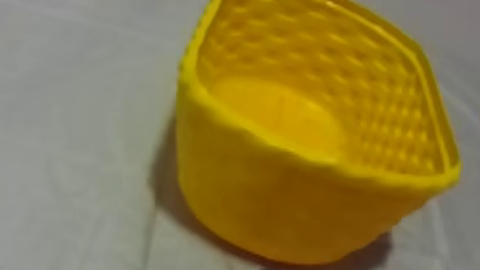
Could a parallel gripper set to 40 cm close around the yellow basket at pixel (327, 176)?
Yes.
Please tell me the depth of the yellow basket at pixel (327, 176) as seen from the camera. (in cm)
25.4
